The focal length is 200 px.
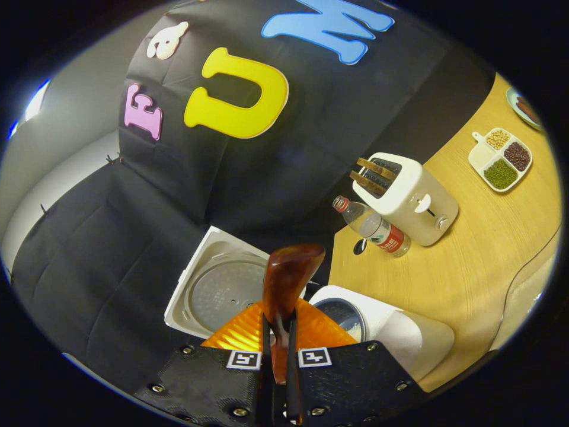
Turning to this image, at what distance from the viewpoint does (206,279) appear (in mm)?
288

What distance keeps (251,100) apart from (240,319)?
57.7 cm

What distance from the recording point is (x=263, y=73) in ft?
1.260

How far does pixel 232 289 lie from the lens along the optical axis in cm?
30.4

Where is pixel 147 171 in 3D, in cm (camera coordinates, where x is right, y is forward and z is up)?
(-70.4, 78.1, 25.1)

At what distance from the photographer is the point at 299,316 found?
0.103 metres

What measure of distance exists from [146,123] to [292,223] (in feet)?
2.725

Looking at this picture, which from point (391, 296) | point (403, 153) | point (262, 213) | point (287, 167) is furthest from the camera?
point (262, 213)

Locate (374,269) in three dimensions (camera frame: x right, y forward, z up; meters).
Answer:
(0.241, 0.451, -0.167)

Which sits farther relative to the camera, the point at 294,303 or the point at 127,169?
the point at 127,169

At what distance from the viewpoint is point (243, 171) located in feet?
2.133

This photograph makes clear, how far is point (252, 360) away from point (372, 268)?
0.485 meters

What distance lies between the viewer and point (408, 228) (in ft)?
0.983

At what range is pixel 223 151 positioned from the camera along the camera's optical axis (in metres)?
0.613

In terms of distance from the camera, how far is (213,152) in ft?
2.045

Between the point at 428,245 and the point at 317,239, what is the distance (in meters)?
0.481

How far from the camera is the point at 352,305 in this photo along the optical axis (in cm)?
23.4

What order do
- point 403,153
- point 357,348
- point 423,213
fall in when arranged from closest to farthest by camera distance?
point 357,348 < point 423,213 < point 403,153

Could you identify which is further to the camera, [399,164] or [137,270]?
[137,270]

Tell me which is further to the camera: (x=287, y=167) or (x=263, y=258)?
(x=287, y=167)

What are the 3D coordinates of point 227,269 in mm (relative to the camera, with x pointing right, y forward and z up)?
(-96, 302, -108)

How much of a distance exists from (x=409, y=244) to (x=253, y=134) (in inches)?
21.60

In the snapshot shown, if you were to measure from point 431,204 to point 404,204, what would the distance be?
2.25 inches
